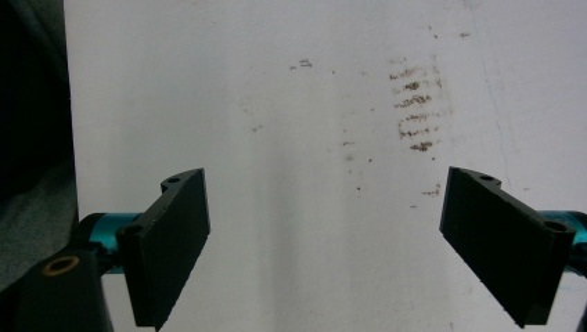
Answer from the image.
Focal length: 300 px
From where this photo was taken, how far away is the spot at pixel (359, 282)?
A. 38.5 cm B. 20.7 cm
B
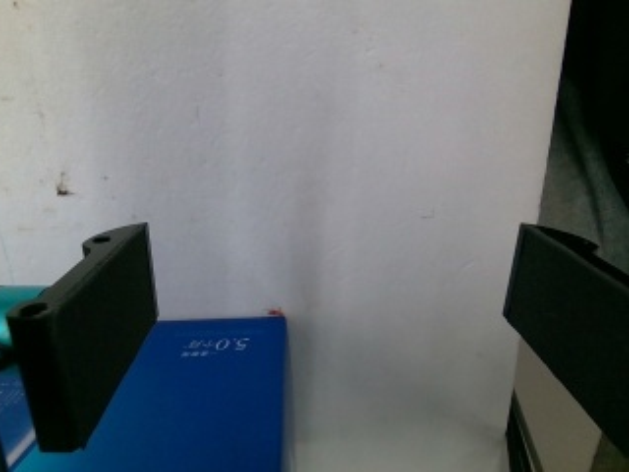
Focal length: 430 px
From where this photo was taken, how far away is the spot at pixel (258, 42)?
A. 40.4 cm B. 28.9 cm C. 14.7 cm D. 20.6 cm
D
